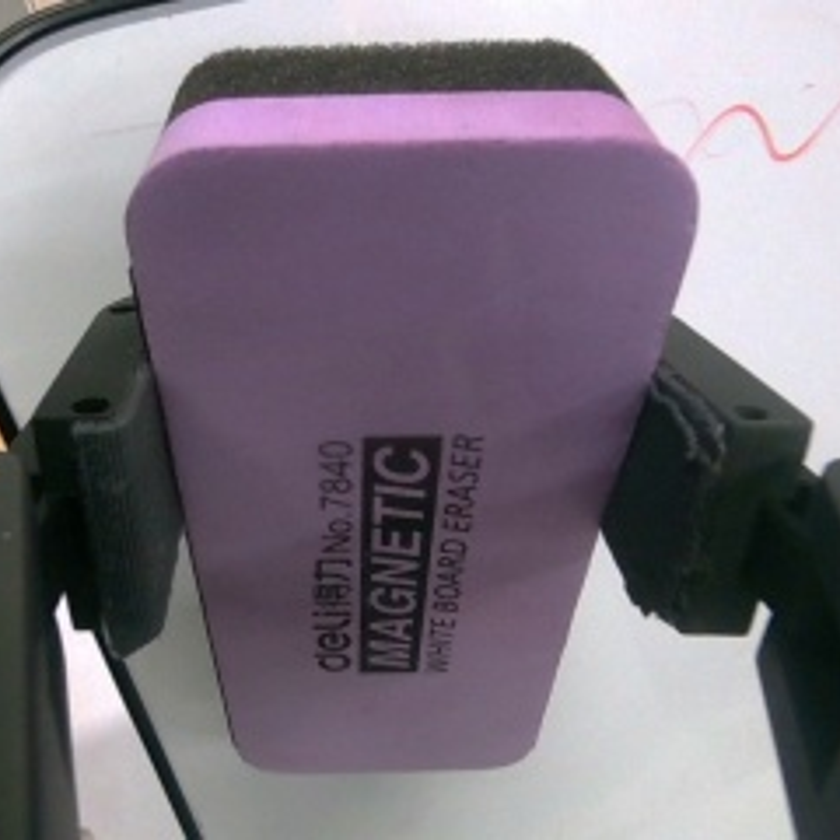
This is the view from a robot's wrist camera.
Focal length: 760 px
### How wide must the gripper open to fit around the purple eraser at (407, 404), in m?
Around 0.057 metres

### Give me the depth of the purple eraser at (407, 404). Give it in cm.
Around 9.1 centimetres

